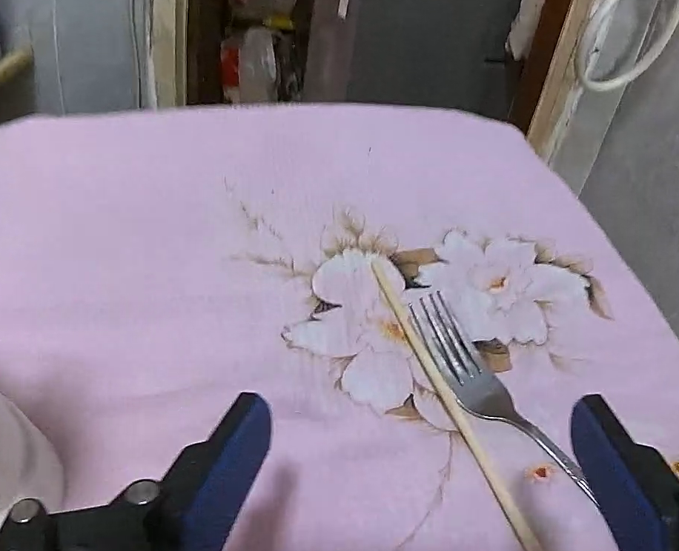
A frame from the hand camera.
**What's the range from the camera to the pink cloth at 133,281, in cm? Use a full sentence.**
Along the camera's viewing axis, the pink cloth at 133,281 is 22.1cm out.

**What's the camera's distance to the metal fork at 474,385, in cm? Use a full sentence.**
From where the picture was taken, the metal fork at 474,385 is about 19.1cm away.

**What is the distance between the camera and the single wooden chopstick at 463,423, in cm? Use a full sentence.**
The estimated depth of the single wooden chopstick at 463,423 from the camera is 17.6cm.

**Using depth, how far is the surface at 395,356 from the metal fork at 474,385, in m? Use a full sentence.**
The distance from the surface at 395,356 to the metal fork at 474,385 is 0.037m.

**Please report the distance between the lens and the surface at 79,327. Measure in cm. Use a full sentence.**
The depth of the surface at 79,327 is 19.6cm.

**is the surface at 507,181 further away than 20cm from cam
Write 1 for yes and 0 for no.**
1

